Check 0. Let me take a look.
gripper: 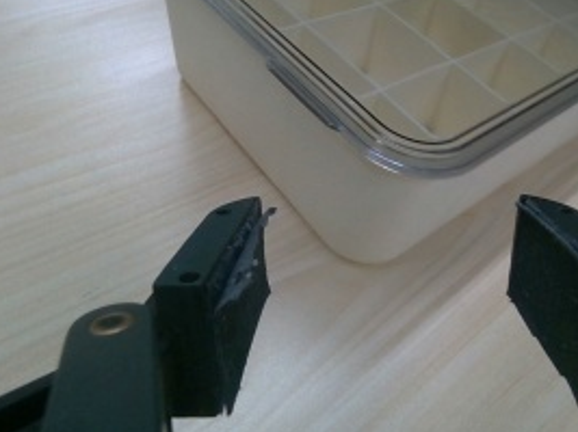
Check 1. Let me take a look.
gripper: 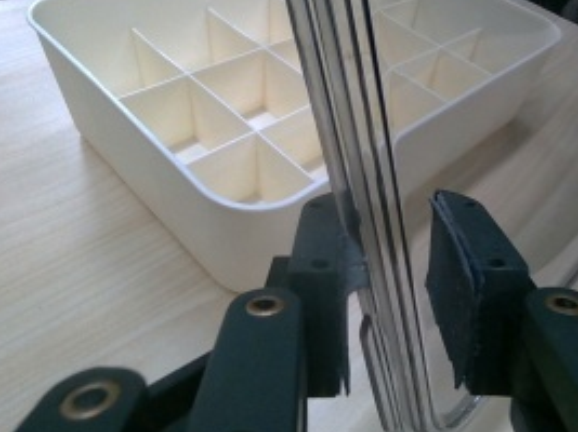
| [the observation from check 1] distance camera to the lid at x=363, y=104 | 7 cm. |
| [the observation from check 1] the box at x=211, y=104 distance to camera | 28 cm. |
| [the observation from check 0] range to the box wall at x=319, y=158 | 19 cm. |
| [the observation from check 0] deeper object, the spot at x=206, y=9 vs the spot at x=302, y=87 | The spot at x=206, y=9. |
